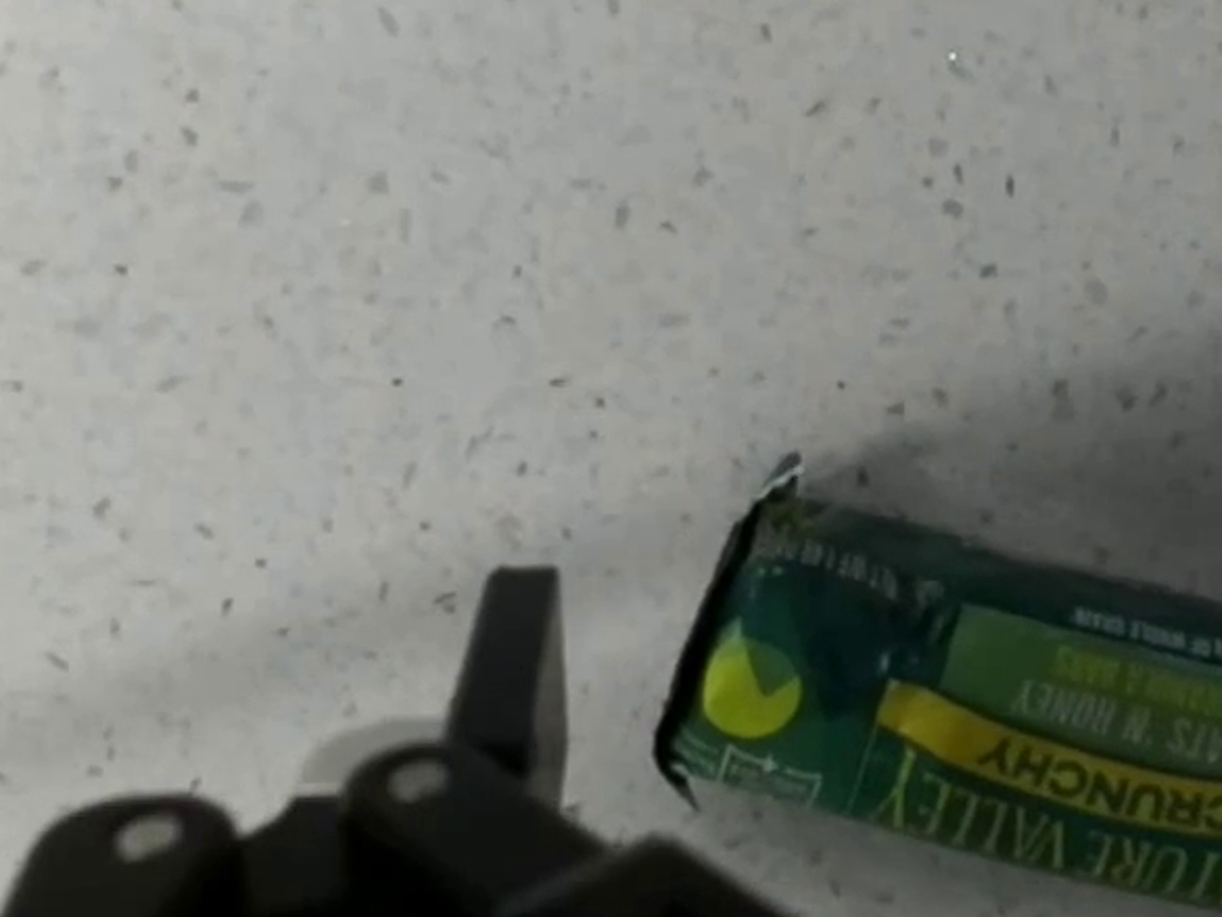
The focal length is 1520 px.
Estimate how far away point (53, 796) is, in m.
0.240
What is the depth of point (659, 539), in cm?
22.5
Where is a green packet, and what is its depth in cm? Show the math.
Location: (1093, 727)
Edges: (1089, 879), (1158, 589)
Size in pixels = √((1158 - 1089)² + (879 - 589)²) = 298 px
Physical size ≈ 4.1 cm
Depth = focal length · physical size / size in pixels = 1520 · 4.1 / 298 = 20.9 cm
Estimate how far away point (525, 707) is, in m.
0.128
